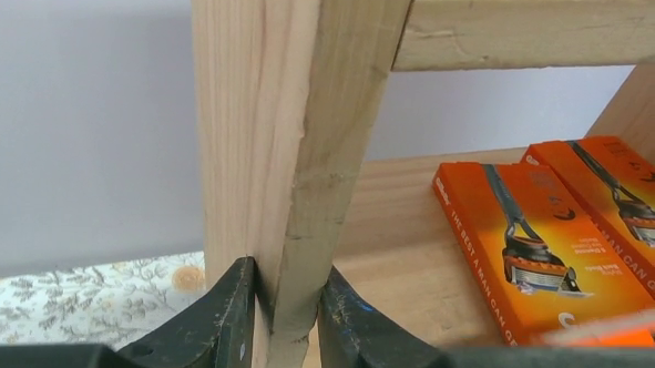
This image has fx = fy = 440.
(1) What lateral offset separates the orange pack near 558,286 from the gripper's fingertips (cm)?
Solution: 17.3cm right
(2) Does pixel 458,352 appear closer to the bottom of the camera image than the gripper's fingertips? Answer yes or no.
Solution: yes
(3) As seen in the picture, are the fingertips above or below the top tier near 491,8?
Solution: below
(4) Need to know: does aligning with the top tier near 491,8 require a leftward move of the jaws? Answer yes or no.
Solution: no
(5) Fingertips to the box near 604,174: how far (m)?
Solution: 0.350m
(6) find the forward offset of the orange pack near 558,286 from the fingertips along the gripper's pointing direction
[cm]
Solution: 6.3cm
